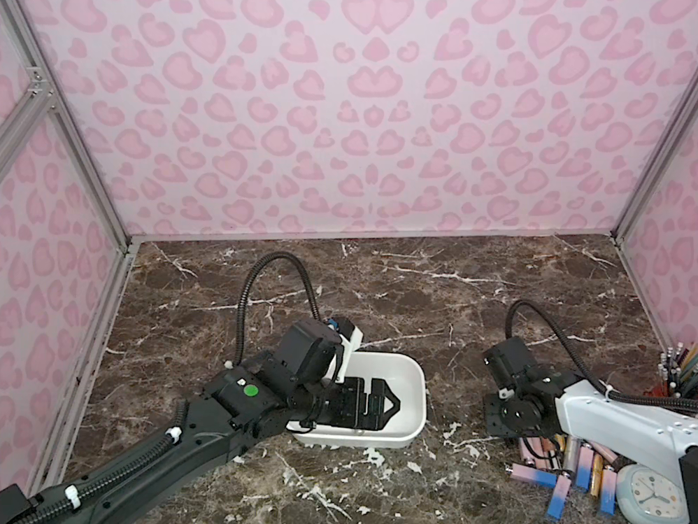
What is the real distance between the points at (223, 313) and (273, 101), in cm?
44.4
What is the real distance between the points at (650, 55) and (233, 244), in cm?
92.7
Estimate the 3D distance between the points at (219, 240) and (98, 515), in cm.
87.3
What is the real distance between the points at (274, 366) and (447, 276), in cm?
65.3
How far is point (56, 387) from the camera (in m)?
1.019
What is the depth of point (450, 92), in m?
1.008
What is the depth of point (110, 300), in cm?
117.3
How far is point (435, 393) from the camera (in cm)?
98.1
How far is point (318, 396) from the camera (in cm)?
65.0
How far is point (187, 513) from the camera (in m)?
0.847
